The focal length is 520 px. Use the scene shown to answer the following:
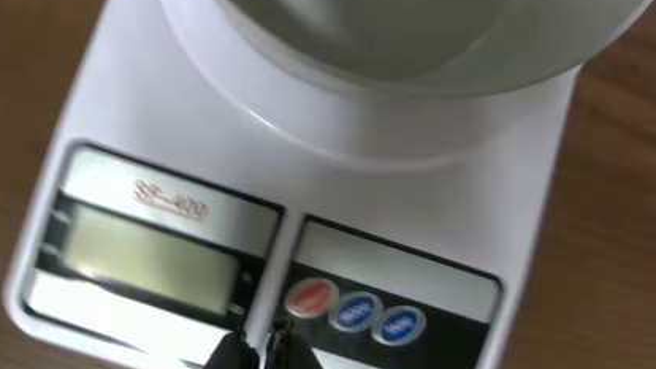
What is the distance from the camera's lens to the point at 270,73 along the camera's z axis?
155mm

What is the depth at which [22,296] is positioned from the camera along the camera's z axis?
0.144 m

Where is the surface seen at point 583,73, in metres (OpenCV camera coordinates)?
(0.095, -0.042, 0.206)

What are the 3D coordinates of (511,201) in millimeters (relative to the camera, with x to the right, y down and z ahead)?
(57, 6, 170)

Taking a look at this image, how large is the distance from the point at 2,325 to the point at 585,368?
0.661 feet

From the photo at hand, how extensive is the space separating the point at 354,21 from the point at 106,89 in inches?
3.00

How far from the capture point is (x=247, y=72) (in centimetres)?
15.4

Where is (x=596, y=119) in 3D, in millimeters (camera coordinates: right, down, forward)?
(99, -24, 205)

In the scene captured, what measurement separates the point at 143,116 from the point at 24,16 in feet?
0.212

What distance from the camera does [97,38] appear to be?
0.493 feet

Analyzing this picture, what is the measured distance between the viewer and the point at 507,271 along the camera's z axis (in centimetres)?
16.9

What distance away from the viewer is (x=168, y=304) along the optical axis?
5.98 inches

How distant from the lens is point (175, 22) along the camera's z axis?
15.1cm

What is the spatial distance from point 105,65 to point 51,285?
0.069 m

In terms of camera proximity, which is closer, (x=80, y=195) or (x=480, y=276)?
(x=80, y=195)

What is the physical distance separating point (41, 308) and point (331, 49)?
4.51 inches

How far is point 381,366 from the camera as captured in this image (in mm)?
163

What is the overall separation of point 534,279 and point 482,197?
46mm

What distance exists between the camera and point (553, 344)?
0.631 ft
